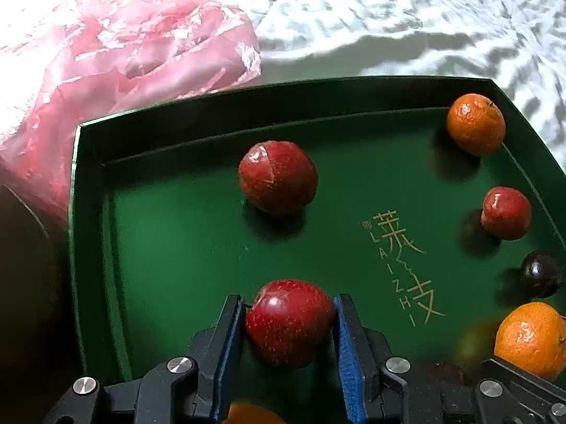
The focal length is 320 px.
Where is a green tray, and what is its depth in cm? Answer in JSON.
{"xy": [91, 204], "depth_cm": 13.6}
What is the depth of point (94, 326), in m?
0.106
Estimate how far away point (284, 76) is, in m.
0.195
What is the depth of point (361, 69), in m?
0.218
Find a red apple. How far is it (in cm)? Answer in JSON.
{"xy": [290, 322], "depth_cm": 10.2}
